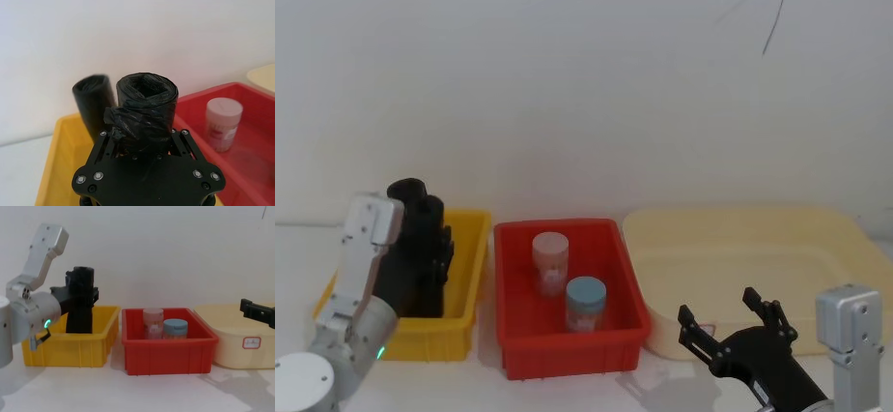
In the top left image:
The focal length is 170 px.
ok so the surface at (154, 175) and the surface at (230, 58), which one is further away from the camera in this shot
the surface at (230, 58)

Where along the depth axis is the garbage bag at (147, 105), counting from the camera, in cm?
10.9cm

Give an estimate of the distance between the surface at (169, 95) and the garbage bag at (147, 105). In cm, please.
1.9cm

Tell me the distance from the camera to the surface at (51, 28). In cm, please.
24.9cm

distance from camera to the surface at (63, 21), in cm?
25.2cm

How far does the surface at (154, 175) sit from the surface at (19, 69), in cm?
26.9cm

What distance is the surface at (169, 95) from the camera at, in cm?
11.7cm

